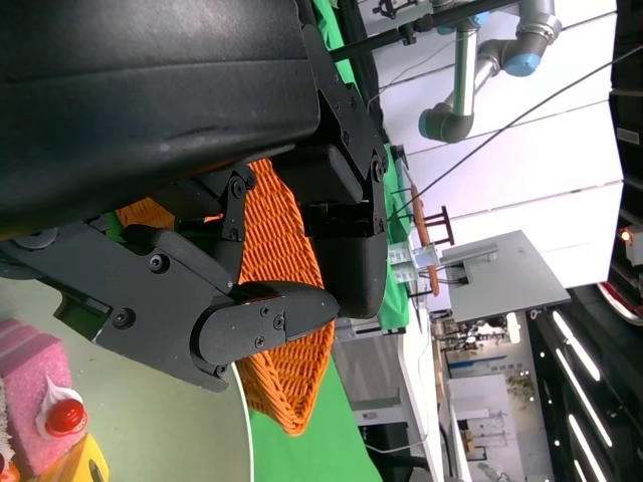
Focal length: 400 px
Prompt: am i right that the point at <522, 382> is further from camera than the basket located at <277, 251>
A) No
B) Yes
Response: B)

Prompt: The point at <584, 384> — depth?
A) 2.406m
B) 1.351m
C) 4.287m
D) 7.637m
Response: C)

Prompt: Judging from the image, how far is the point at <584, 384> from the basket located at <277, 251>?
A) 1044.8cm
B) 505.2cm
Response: B)

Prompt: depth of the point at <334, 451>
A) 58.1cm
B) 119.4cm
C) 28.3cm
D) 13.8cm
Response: A)

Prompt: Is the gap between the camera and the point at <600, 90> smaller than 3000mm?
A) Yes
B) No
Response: A)

